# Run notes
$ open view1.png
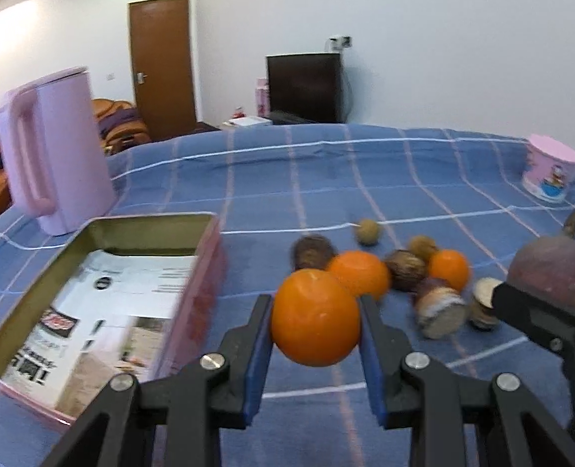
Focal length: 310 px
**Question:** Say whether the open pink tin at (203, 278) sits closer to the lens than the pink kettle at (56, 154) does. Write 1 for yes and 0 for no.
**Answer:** 1

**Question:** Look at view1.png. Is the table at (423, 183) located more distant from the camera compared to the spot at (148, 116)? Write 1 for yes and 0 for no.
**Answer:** 0

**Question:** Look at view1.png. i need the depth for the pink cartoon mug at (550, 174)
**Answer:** ~0.330m

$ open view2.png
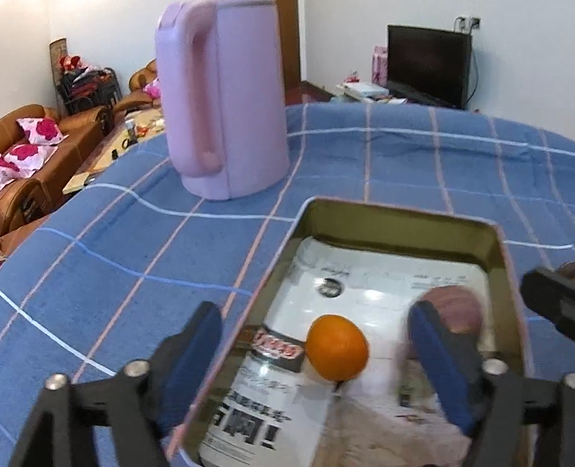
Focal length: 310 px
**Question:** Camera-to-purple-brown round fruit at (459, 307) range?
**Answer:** ~0.140m

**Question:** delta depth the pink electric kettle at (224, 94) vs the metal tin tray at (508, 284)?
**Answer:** ~0.114m

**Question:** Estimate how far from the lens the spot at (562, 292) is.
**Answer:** ~0.077m

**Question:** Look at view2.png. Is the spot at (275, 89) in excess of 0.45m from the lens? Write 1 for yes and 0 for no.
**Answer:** 0

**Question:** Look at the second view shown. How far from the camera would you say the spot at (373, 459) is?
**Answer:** ~0.121m

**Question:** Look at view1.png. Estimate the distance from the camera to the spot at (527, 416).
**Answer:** ~0.047m

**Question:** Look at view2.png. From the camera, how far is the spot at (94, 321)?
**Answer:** ~0.198m

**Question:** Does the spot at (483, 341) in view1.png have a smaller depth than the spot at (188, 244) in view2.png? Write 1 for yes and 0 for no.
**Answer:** 1

